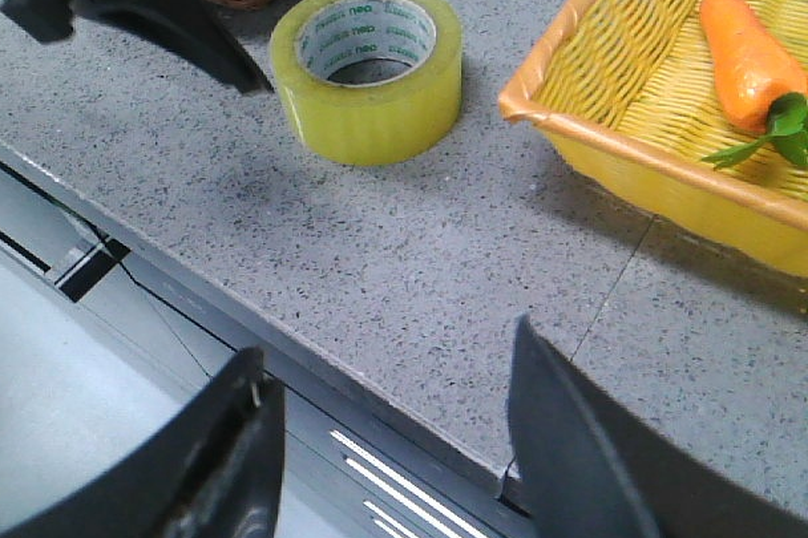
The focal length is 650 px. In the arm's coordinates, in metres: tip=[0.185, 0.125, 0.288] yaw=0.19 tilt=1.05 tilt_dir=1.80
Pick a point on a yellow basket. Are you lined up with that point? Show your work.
Yellow basket: at (614, 81)
Going straight down, the gripper lands: below the picture
Offset right in the picture ~ 0.114 m
Offset up in the picture ~ 0.232 m
Picture right, in the arm's axes = (cos(yaw), sin(yaw)) = (cos(0.19), sin(0.19)) = (0.982, 0.189)
Picture up, in the arm's axes = (-sin(yaw), cos(yaw)) = (-0.189, 0.982)
Move = offset right * picture right + offset up * picture up = 0.114 * (0.982, 0.189) + 0.232 * (-0.189, 0.982) = (0.068, 0.249) m
Target = tip + move = (0.185, 0.125) + (0.068, 0.249) = (0.253, 0.374) m
Distance to move = sqrt(0.068**2 + 0.249**2) = 0.258 m
Lined up (within 0.02 m)? 0.258 >= 0.02, so no
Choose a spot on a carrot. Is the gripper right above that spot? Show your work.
Carrot: at (759, 80)
Going straight down, the gripper lands: below the picture
Offset right in the picture ~ 0.174 m
Offset up in the picture ~ 0.206 m
Picture right, in the arm's axes = (cos(yaw), sin(yaw)) = (cos(0.19), sin(0.19)) = (0.982, 0.189)
Picture up, in the arm's axes = (-sin(yaw), cos(yaw)) = (-0.189, 0.982)
Move = offset right * picture right + offset up * picture up = 0.174 * (0.982, 0.189) + 0.206 * (-0.189, 0.982) = (0.132, 0.235) m
Target = tip + move = (0.185, 0.125) + (0.132, 0.235) = (0.317, 0.360) m
Distance to move = sqrt(0.132**2 + 0.235**2) = 0.270 m
Lined up (within 0.02 m)? 0.270 >= 0.02, so no
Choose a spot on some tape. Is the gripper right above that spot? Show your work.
Tape: at (380, 121)
Going straight down, the gripper lands: below the picture
Offset right in the picture ~ -0.015 m
Offset up in the picture ~ 0.216 m
Picture right, in the arm's axes = (cos(yaw), sin(yaw)) = (cos(0.19), sin(0.19)) = (0.982, 0.189)
Picture up, in the arm's axes = (-sin(yaw), cos(yaw)) = (-0.189, 0.982)
Move = offset right * picture right + offset up * picture up = -0.015 * (0.982, 0.189) + 0.216 * (-0.189, 0.982) = (-0.056, 0.209) m
Target = tip + move = (0.185, 0.125) + (-0.056, 0.209) = (0.129, 0.334) m
Distance to move = sqrt((-0.056)**2 + 0.209**2) = 0.216 m
Lined up (within 0.02 m)? 0.216 >= 0.02, so no
